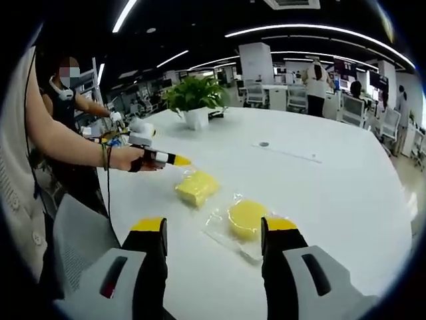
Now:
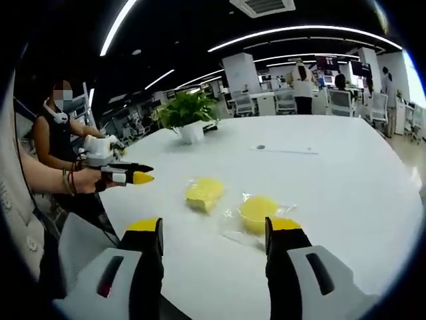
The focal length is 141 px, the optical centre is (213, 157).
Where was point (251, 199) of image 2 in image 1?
[242, 203]
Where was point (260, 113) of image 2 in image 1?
[271, 105]
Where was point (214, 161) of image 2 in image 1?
[214, 152]
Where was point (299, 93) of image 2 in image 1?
[312, 92]
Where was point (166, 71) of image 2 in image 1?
[179, 51]
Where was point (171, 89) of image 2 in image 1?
[183, 69]
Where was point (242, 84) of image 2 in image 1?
[256, 73]
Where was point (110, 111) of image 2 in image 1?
[119, 86]
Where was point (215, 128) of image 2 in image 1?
[222, 116]
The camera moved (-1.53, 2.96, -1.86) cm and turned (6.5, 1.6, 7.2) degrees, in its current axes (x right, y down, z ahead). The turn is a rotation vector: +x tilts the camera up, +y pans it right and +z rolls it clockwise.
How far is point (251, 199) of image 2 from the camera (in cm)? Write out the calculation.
In image 1: (242, 203)
Lens distortion: small
With the camera's turn undone = (242, 203) rotated by (-6.5, -1.6, -7.2) degrees = (246, 217)
Disparity in y = 217 - 199 = 18 px
Pixels from centre = 217 - 157 = 60 px
Depth = (focal length · move down - pixels from centre · move ahead) / disparity = (141 · 2.96 - 60 · (-1.86)) / 18 = (417.36 - (-111.6)) / 18 = 528.96 / 18 = 29.4 cm
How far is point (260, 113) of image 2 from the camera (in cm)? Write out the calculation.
In image 1: (271, 105)
Lens distortion: too large to triangulate
Depth ≈ 302.0 cm
